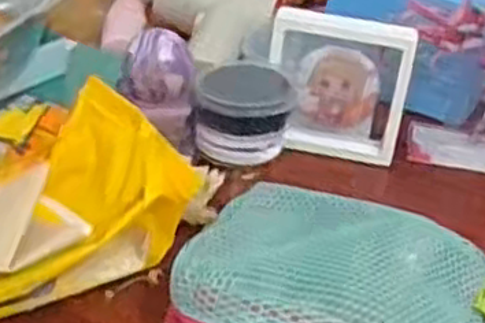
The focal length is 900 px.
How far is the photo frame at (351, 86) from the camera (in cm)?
57.5
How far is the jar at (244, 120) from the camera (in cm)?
55.6
